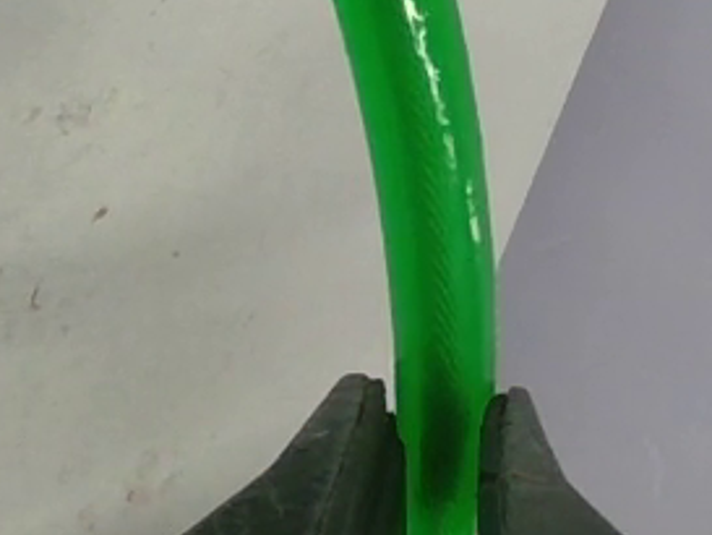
Q: what's the real distance the surface at 593,533 to the surface at 14,322
[cm] A rough figure will do.
A: 25
Q: The surface at 593,533 is how far from the camera? [cm] A rough figure will do.
A: 9
Q: How far from the camera would you say the surface at 14,322 is? [cm] A rough figure will do.
A: 31
Q: Is the surface at 11,87 nearer to the point the photo was taken from than the surface at 548,285? Reply YES or NO.
A: YES
Q: The surface at 666,361 — depth? [cm] A rough figure will do.
A: 63
